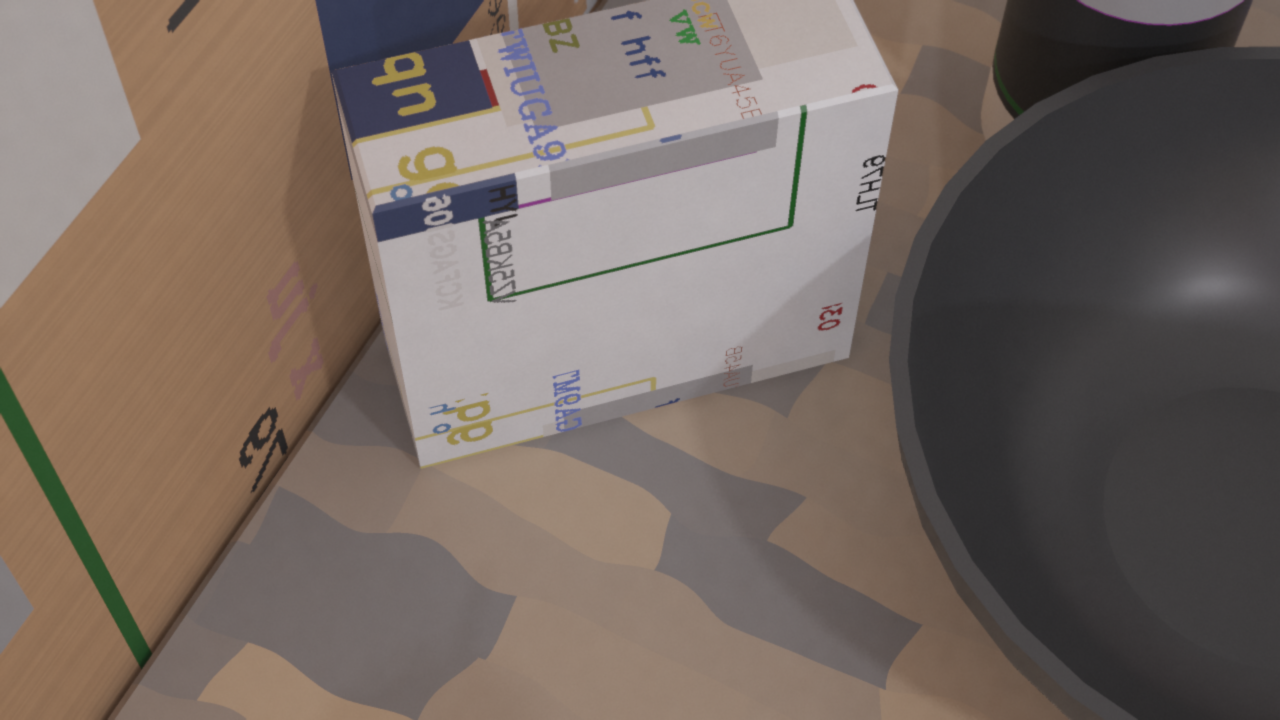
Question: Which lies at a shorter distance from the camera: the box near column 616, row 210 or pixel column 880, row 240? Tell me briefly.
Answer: The box near column 616, row 210 is in front.

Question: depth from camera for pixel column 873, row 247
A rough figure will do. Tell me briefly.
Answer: Somewhere near 15 inches.

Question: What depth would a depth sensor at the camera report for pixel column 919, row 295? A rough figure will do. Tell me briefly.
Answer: Somewhere near 12 inches.

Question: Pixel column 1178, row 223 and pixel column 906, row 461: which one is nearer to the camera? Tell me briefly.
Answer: Should be pixel column 906, row 461.

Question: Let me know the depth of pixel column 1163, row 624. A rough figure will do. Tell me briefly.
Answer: About 13 inches.

